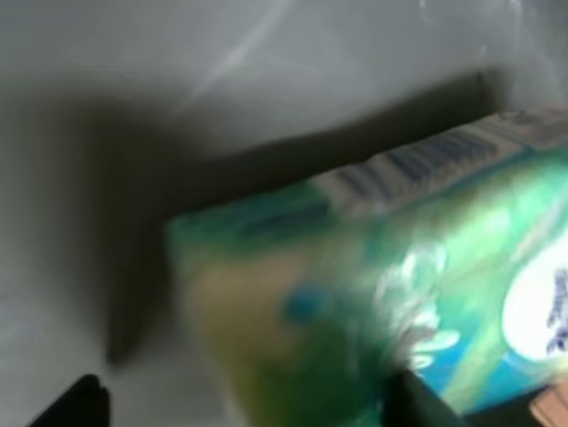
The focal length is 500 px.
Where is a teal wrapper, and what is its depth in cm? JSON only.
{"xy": [418, 261], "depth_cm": 7.2}
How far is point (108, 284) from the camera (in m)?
0.10
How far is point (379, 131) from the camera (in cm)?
9.6
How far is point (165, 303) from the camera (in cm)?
10.2
